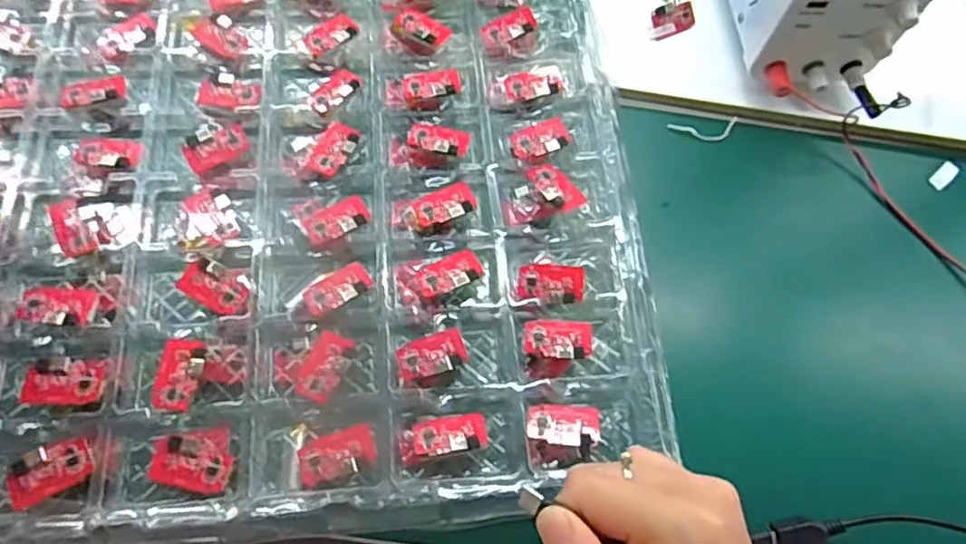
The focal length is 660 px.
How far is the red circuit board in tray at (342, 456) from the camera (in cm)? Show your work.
Opposite edges: (298, 471), (376, 446)
True span ~ 4.0 cm
Span in pixels = sqrt((376 - 298)**2 + (471 - 446)**2) = 82 px
Distance from the camera = focal length * true span / span in pixels = 660 * 4.0 / 82 = 32.2 cm
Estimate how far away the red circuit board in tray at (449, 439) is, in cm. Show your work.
Opposite edges: (399, 447), (486, 425)
True span ~ 4.4 cm
Span in pixels = sqrt((486 - 399)**2 + (447 - 425)**2) = 90 px
Distance from the camera = focal length * true span / span in pixels = 660 * 4.4 / 90 = 32.3 cm
